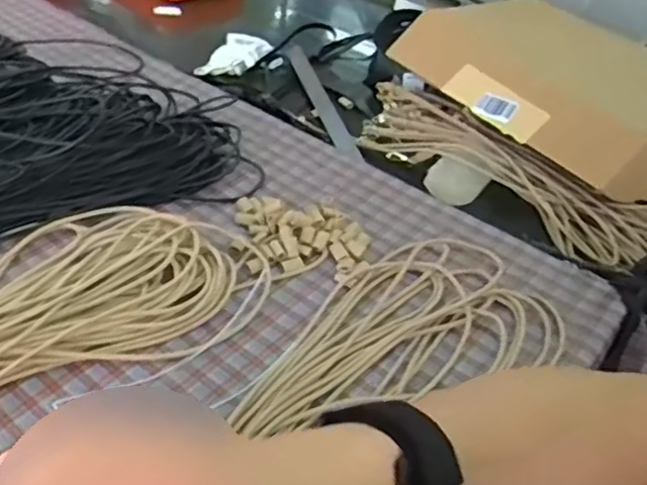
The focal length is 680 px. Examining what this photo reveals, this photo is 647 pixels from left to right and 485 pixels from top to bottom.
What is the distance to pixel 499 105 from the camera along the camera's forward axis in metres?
0.852

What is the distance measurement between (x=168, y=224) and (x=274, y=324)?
14.7 centimetres

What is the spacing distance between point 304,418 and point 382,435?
22.9 centimetres

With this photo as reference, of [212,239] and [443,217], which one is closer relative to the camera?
[212,239]

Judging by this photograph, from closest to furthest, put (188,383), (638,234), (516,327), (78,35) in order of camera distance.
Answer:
(188,383) → (516,327) → (638,234) → (78,35)

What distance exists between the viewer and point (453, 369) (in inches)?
22.22

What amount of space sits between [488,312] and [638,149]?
1.144 ft

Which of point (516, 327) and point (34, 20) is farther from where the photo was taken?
point (34, 20)

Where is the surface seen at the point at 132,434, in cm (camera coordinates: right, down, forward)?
(-6.4, 6.5, 22.6)

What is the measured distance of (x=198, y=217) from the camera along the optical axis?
2.251 feet

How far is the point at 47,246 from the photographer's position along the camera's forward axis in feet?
2.069

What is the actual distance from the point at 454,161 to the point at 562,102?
0.257 m

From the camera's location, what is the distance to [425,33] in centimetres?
104.1

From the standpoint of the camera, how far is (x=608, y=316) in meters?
0.630

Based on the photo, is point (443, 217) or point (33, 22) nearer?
point (443, 217)

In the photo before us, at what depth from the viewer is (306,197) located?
0.732 meters

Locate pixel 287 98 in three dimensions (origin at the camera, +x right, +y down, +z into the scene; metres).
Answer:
(-0.052, -0.209, 0.979)

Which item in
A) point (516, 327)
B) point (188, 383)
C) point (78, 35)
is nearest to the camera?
point (188, 383)

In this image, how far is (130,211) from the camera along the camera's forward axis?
0.668 metres

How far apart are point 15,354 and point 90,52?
0.581 metres

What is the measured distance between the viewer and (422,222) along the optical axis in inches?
28.28

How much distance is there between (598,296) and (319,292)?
26.7cm

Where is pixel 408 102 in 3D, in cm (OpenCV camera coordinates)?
(12.1, -19.9, 96.5)
